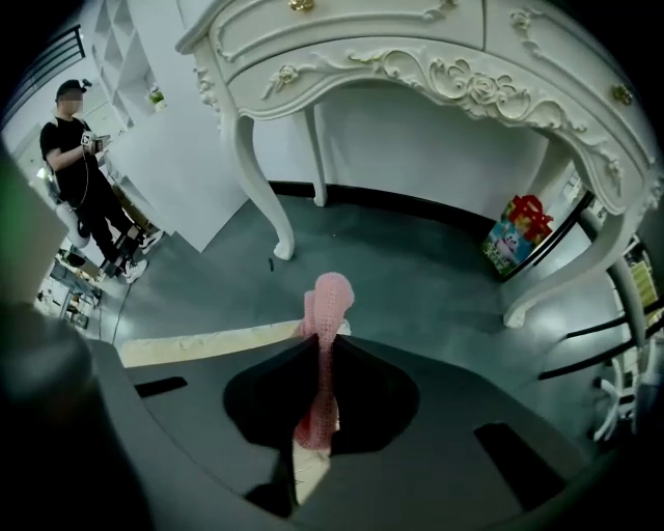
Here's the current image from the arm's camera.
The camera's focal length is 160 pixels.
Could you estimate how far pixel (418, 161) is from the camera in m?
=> 0.518 m or so.
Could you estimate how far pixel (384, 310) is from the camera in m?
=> 0.506 m or so.
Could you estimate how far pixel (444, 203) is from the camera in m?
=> 0.604 m or so.
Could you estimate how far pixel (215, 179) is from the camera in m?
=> 0.745 m or so.
